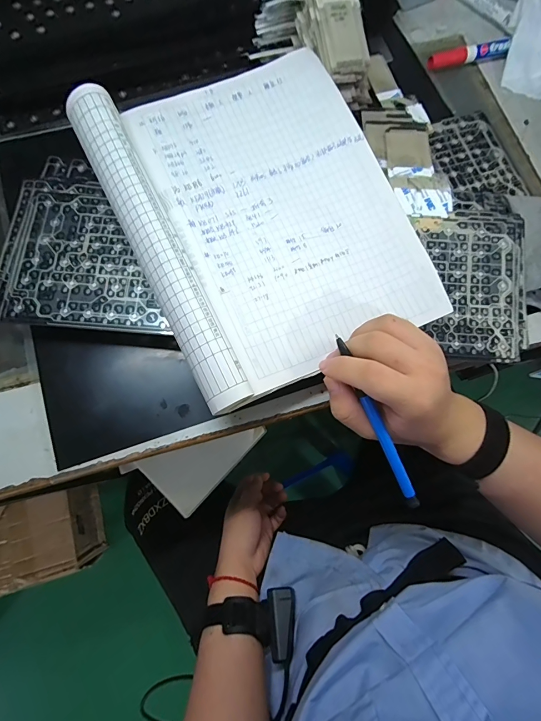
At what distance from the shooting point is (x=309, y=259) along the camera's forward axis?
0.302 meters

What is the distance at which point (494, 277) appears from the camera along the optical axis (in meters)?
0.309

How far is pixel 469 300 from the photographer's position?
31.0cm

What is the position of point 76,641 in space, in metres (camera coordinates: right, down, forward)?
(-0.643, 0.934, 1.177)

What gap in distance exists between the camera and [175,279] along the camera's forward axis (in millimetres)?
262

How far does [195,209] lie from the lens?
306 millimetres

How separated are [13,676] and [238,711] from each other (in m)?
1.197

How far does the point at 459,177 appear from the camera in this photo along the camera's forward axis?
0.380 metres

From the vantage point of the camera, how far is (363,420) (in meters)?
0.263

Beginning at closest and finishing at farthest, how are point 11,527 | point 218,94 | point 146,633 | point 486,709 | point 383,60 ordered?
1. point 486,709
2. point 218,94
3. point 383,60
4. point 11,527
5. point 146,633

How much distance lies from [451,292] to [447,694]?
0.960 feet

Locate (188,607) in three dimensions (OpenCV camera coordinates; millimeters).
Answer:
(-121, 365, 523)

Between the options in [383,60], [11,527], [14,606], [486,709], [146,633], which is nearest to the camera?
[486,709]

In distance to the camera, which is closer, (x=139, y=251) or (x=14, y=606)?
(x=139, y=251)

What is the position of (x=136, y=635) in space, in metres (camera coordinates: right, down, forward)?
(-0.479, 0.984, 1.267)

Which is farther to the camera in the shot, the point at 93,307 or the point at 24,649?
the point at 24,649

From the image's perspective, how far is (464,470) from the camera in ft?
0.978

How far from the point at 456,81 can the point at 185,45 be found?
1.023 ft

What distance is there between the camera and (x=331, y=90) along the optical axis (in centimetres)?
33.4

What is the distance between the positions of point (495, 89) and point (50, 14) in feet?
1.602

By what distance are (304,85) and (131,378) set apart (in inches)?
12.56

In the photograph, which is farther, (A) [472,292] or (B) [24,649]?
(B) [24,649]

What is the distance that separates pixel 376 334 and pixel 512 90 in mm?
407
